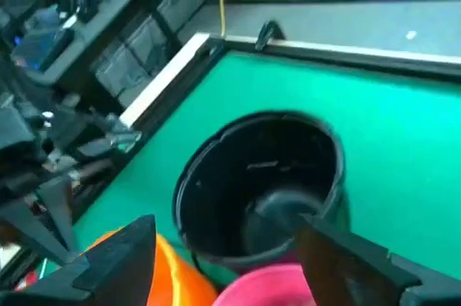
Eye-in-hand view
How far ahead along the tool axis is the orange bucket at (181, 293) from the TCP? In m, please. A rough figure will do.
about 0.13 meters

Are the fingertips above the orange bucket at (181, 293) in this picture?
yes

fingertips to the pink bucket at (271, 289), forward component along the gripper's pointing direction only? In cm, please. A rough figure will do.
about 13 centimeters

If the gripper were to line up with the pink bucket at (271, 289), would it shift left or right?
right

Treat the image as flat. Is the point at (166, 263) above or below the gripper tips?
below

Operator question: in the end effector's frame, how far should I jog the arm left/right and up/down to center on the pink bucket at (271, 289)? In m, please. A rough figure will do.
0.05 meters to the right; 0.14 meters down

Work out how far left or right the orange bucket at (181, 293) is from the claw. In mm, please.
28 millimeters to the left

